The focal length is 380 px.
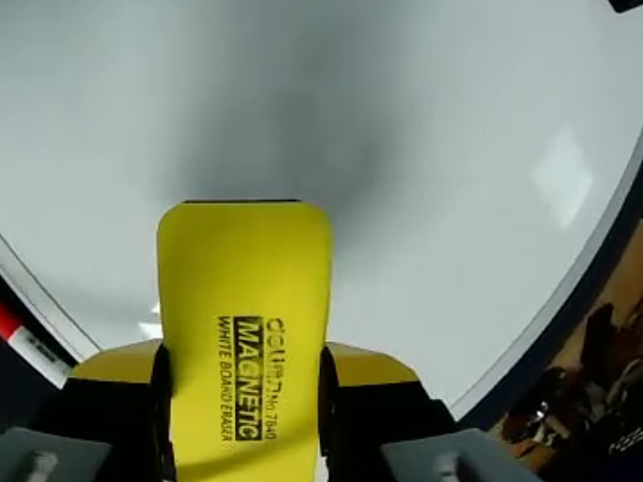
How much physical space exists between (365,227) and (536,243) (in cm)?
11.9

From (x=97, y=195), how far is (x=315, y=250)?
0.388 ft

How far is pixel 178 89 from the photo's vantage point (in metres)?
0.15

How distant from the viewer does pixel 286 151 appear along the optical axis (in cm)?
17.1

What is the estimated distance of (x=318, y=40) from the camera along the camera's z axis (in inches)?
6.46

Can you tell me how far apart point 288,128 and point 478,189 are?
0.359ft

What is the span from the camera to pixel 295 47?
163 mm

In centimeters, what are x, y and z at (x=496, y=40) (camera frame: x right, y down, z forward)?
(11.0, -11.0, 18.4)

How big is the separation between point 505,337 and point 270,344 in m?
0.18

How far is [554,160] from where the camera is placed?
20.6cm

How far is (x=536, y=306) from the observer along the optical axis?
0.734 ft

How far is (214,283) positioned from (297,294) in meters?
0.02

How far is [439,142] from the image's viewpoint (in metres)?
0.19

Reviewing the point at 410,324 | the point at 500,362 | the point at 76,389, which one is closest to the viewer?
the point at 76,389

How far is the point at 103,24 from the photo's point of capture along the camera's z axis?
0.459ft

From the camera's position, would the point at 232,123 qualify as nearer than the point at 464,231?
Yes

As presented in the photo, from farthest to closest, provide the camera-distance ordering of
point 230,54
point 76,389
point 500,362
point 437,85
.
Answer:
point 500,362
point 437,85
point 230,54
point 76,389

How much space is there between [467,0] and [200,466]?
0.25 m

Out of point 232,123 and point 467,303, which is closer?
point 232,123

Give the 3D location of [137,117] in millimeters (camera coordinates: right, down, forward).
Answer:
(-84, -56, 154)

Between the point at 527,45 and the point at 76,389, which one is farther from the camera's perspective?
the point at 527,45

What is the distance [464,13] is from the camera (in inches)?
6.97

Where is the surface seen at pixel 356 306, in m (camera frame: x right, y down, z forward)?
(0.019, 0.034, 0.193)
